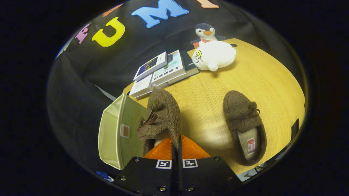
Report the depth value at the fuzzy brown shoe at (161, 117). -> Looks like 14 cm.
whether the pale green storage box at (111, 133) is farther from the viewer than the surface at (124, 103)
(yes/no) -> Yes.
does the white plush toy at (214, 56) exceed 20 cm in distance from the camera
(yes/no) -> Yes.
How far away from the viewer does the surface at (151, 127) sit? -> Maybe 13 cm.
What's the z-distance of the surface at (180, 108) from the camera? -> 33 cm from the camera.
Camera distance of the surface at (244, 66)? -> Approximately 27 cm.
